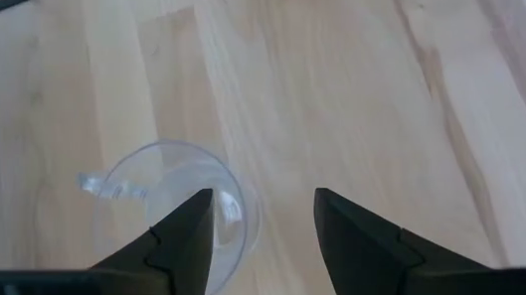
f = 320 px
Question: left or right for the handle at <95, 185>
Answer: I'd say left.

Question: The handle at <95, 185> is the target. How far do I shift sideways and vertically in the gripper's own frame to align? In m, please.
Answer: You'd move 0.116m left and 0.053m down.

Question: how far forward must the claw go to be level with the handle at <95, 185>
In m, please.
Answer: The handle at <95, 185>: 0.122m.

